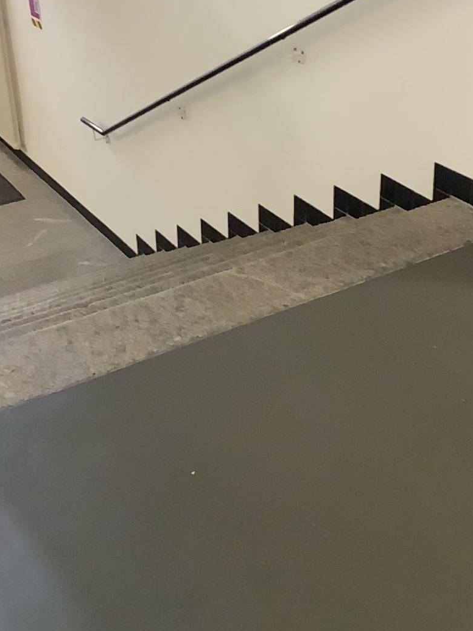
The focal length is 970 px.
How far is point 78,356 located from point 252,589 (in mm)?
909

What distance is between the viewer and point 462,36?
10.1ft

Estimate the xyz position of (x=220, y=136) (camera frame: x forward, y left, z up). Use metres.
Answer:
(4.68, 0.08, 0.87)

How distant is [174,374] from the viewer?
2537 mm

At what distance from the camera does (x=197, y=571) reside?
197cm

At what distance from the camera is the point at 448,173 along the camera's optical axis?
336 centimetres

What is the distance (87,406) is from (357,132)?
71.5 inches

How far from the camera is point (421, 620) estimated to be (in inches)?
72.5

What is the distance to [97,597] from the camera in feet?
6.28

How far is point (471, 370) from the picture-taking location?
2.50m

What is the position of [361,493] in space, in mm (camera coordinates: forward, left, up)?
(2137, -270, -379)

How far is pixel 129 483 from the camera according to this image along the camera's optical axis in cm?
219

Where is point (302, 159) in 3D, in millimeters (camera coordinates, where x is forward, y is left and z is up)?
(4131, -285, 670)

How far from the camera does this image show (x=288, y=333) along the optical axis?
2.69 m
